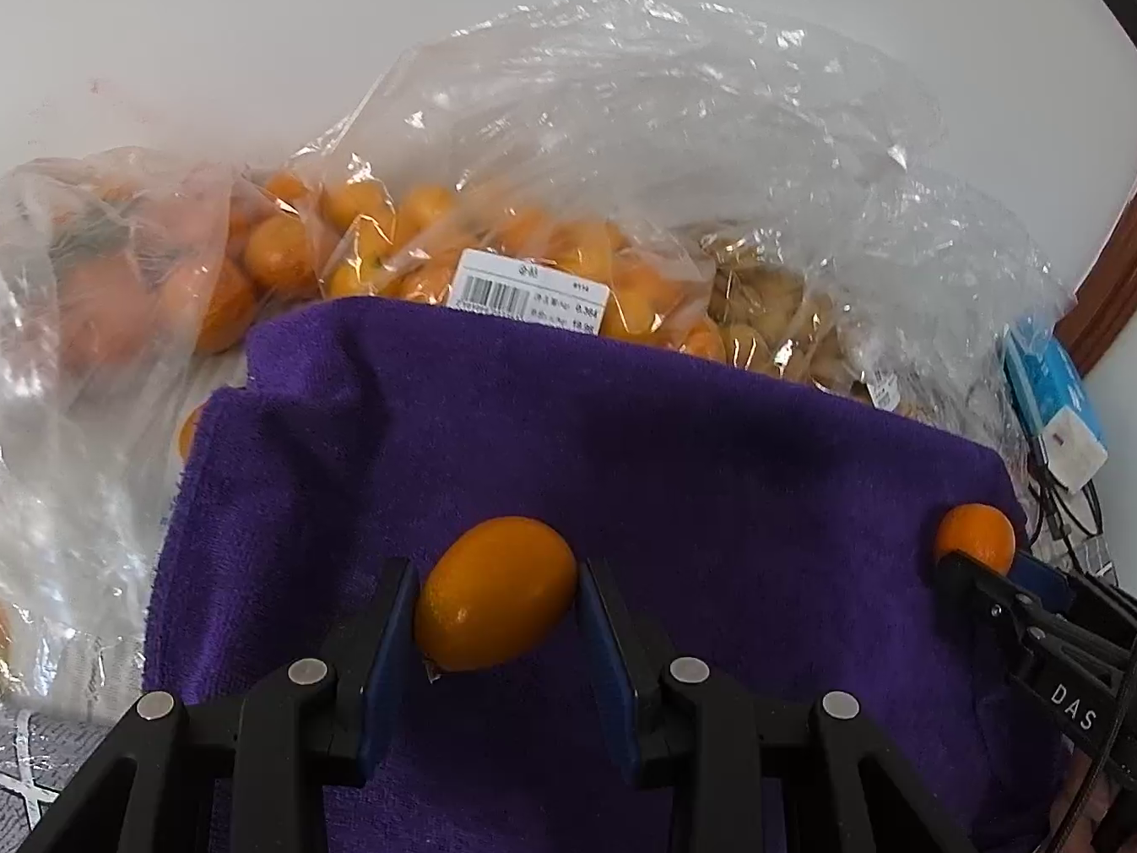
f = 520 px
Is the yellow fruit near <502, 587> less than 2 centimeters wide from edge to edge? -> nope
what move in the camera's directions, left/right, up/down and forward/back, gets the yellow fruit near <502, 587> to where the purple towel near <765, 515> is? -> right by 9.9 centimeters; up by 0.3 centimeters; forward by 6.8 centimeters
